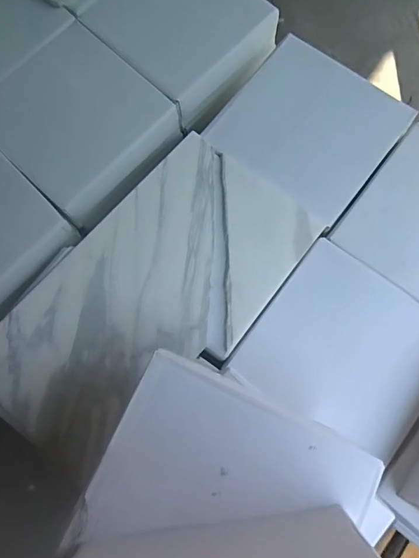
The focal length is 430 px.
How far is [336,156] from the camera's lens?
32.90 inches

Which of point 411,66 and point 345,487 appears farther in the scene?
point 411,66

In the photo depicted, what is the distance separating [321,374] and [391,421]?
0.141m

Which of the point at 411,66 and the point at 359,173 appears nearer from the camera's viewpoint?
the point at 359,173

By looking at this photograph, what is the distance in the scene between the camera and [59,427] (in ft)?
2.382

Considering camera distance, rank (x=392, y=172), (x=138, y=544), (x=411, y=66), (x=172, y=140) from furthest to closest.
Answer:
(x=411, y=66), (x=172, y=140), (x=392, y=172), (x=138, y=544)

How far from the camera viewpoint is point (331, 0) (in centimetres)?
150.5

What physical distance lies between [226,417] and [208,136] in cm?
55.6

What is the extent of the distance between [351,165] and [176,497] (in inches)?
26.15

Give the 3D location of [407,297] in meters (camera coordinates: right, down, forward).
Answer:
(0.360, 0.034, 0.783)

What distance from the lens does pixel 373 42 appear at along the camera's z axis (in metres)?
1.461

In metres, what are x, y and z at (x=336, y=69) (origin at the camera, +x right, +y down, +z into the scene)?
(0.258, -0.428, 0.867)

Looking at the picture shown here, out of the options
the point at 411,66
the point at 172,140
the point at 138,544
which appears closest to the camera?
the point at 138,544

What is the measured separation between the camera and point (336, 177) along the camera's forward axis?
2.734 ft

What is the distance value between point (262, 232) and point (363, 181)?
0.229 m

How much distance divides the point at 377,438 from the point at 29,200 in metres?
0.888

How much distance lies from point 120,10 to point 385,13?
985 mm

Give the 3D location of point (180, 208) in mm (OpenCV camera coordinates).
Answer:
(-55, -133, 804)

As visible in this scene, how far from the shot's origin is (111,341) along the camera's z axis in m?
0.743

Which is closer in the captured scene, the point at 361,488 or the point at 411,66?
the point at 361,488

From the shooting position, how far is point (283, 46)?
0.884m

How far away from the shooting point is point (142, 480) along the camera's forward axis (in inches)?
20.23

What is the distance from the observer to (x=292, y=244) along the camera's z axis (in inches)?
31.29
